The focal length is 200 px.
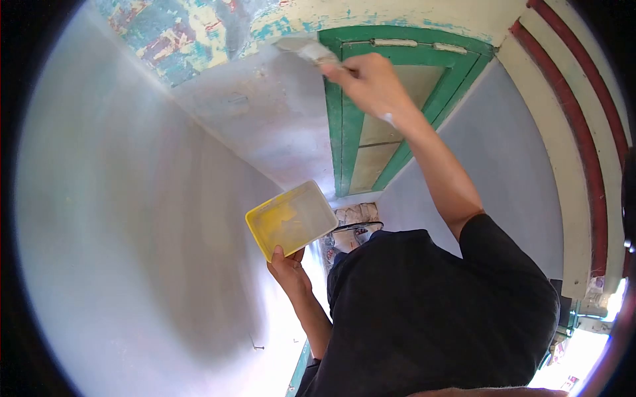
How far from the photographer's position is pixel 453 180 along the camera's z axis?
275 mm

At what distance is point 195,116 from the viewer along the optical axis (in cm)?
33.9

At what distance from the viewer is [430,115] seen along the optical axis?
0.54m

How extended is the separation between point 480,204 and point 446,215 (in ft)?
0.24

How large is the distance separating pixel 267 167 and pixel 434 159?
2.041 ft

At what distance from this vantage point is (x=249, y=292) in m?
0.45

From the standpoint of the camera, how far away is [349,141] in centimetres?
67.7

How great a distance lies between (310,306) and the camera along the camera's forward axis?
1.250 feet

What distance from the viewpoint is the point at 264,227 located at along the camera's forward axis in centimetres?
41.5

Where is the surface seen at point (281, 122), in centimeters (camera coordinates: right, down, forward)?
(-10.9, -18.5, 46.4)

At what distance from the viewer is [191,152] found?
0.35m

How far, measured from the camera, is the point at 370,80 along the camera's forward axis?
213mm

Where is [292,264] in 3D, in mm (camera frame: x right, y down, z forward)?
(-73, 145, 428)

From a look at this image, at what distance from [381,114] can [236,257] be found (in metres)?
0.43

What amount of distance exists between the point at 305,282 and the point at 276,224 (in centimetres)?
13.9

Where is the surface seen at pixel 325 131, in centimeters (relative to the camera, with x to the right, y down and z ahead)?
(-0.2, -19.1, 55.3)
